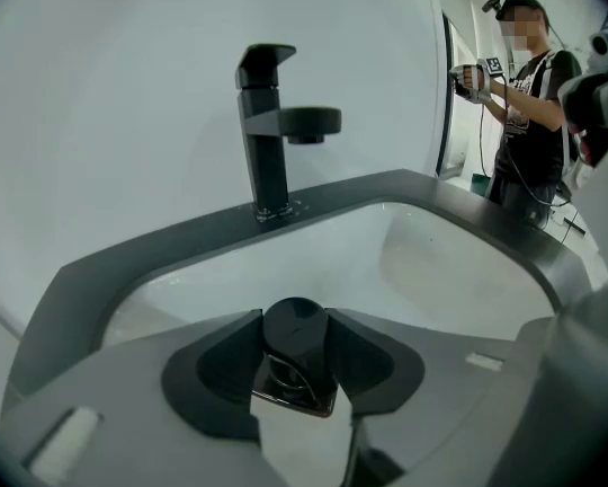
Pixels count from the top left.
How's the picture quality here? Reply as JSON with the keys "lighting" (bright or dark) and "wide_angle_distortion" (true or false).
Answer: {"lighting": "bright", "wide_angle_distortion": true}
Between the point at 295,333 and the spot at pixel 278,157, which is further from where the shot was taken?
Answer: the spot at pixel 278,157
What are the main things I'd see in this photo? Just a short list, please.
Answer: Gripper, dark rounded object, basin, black faucet, person, wall
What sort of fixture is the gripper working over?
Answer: A white sink with a dark rim
